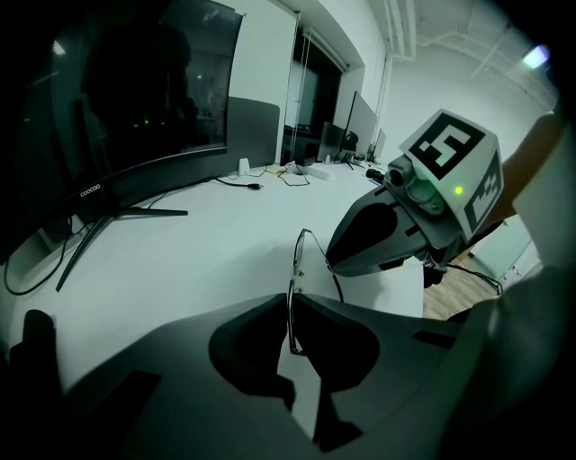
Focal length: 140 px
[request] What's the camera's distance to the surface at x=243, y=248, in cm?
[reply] The range from the camera to the surface at x=243, y=248 is 21.1 centimetres.
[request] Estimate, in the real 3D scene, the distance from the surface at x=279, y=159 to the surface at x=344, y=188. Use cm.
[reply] A string stretched from the surface at x=279, y=159 to the surface at x=344, y=188 would measure 55.3 centimetres.
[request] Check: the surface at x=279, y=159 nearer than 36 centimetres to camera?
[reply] no
